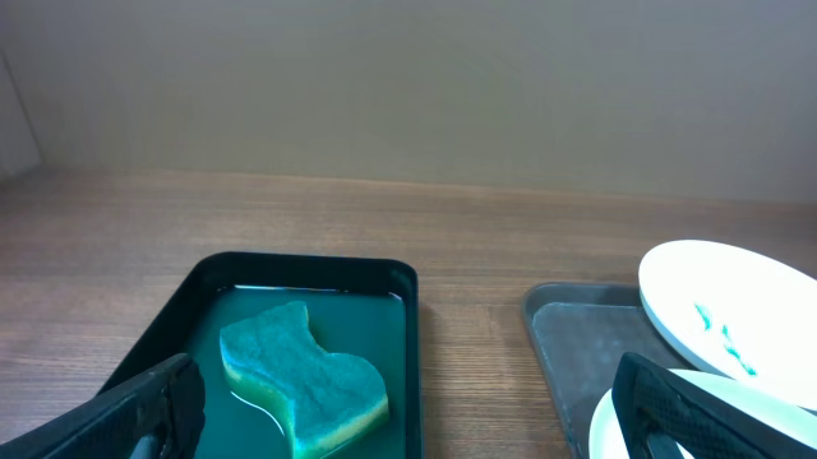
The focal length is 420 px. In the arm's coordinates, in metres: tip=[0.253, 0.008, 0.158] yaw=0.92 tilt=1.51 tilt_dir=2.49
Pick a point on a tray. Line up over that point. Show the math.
Tray: at (355, 291)
Where the gripper would land: below the image
Gap right in the image ≈ -0.039 m
Gap up in the image ≈ 0.237 m
Image right, in the arm's axes = (cos(yaw), sin(yaw)) = (cos(0.92), sin(0.92)) = (0.606, 0.796)
Image up, in the arm's axes = (-sin(yaw), cos(yaw)) = (-0.796, 0.606)
Move = gap right × image right + gap up × image up = -0.039 × (0.606, 0.796) + 0.237 × (-0.796, 0.606) = (-0.212, 0.113) m
Goal = tip + move = (0.253, 0.008) + (-0.212, 0.113) = (0.041, 0.121) m
Distance to move = √((-0.212)² + 0.113²) = 0.240 m
Already lined up (within 0.02 m)? 0.240 ≥ 0.02, so no
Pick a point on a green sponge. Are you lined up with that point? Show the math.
Green sponge: at (319, 389)
Where the gripper would land: below the image
Gap right in the image ≈ -0.046 m
Gap up in the image ≈ 0.108 m
Image right, in the arm's axes = (cos(yaw), sin(yaw)) = (cos(0.92), sin(0.92)) = (0.606, 0.796)
Image up, in the arm's axes = (-sin(yaw), cos(yaw)) = (-0.796, 0.606)
Move = gap right × image right + gap up × image up = -0.046 × (0.606, 0.796) + 0.108 × (-0.796, 0.606) = (-0.114, 0.029) m
Goal = tip + move = (0.253, 0.008) + (-0.114, 0.029) = (0.139, 0.037) m
Distance to move = √((-0.114)² + 0.029²) = 0.118 m
Lined up (within 0.02 m)? 0.118 ≥ 0.02, so no
